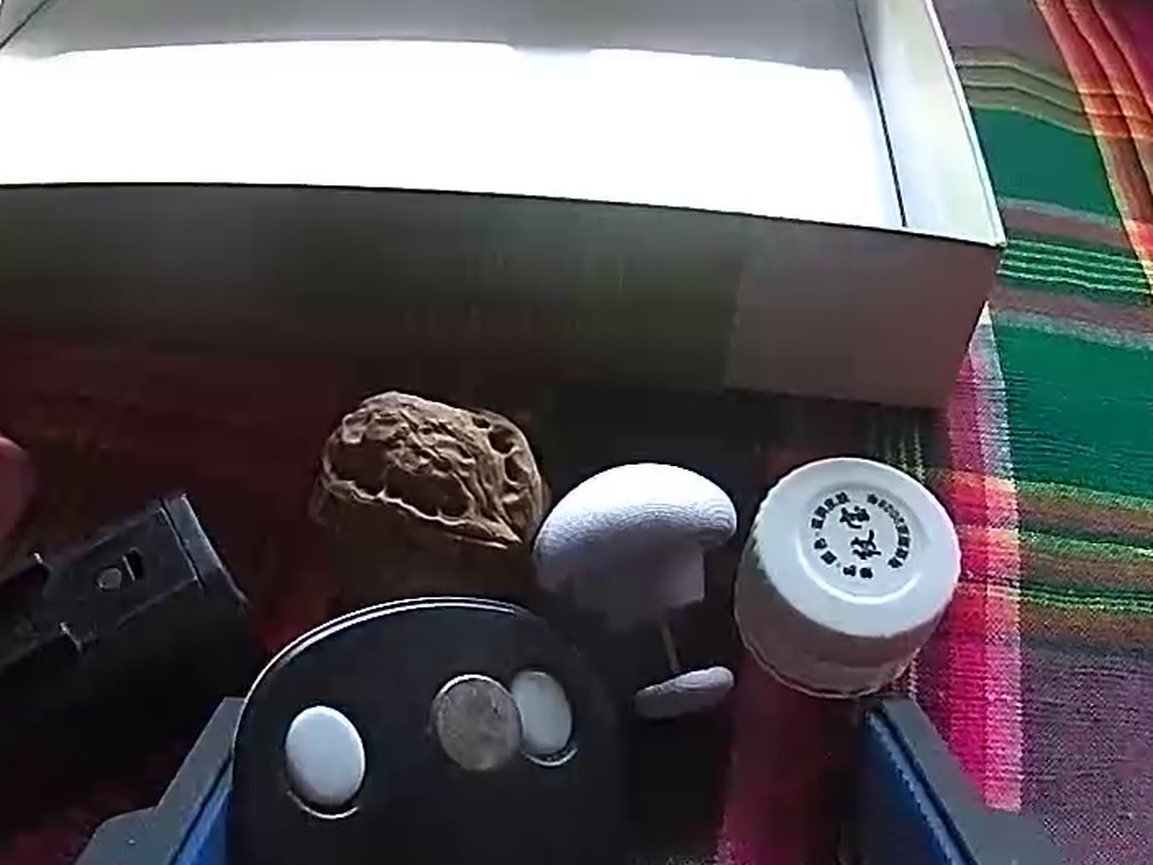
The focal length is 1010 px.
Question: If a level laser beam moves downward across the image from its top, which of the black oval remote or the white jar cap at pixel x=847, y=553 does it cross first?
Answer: the white jar cap

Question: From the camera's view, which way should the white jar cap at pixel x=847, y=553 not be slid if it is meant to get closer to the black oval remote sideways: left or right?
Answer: right

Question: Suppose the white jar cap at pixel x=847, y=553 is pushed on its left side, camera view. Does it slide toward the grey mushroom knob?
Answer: no

